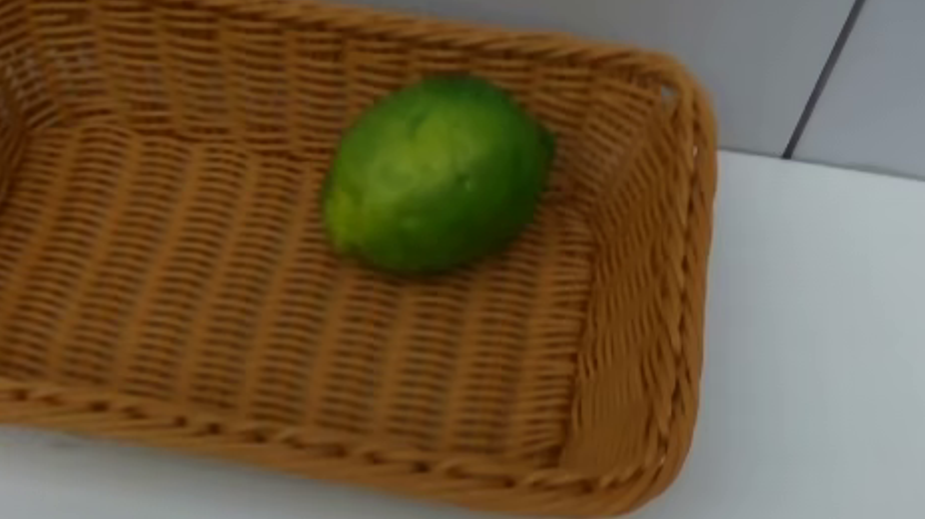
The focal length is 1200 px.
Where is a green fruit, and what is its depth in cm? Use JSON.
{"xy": [438, 174], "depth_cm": 43.8}
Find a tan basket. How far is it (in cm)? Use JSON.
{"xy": [64, 234], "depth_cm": 48.8}
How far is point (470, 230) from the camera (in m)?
0.451
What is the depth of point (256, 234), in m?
0.493
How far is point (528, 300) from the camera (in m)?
0.480
